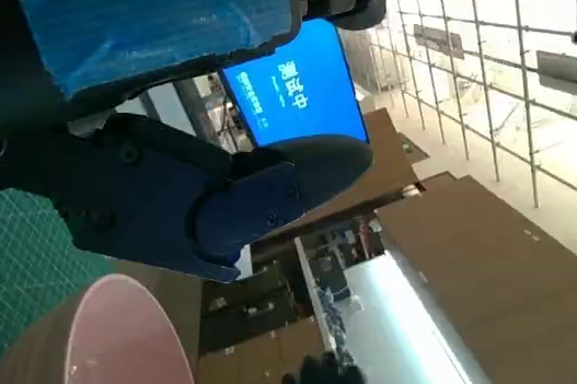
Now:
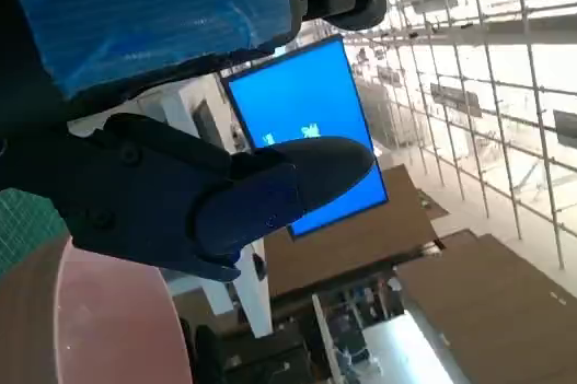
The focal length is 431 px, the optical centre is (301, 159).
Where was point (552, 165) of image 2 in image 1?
[532, 107]
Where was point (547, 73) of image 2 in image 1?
[533, 11]
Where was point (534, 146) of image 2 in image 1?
[516, 87]
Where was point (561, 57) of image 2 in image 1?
out of view
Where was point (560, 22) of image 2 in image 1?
out of view
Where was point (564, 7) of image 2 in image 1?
out of view
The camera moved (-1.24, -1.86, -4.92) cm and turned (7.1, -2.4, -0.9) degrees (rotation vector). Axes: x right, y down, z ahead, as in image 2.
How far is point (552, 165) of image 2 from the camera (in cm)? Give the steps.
Same point in image 1: (532, 107)
Lens distortion: small
Corrected for the turn = (532, 107) rotated by (-7.1, 2.4, 0.9) degrees = (555, 164)
Shift in x = 555 - 552 = 3 px, too small to triangulate
Depth ~ 355.8 cm
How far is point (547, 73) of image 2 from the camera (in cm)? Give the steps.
Same point in image 1: (533, 11)
Lens distortion: small
Corrected for the turn = (533, 11) rotated by (-7.1, 2.4, 0.9) degrees = (550, 70)
Shift in x = 550 - 547 = 3 px, too small to triangulate
Depth ~ 328.5 cm
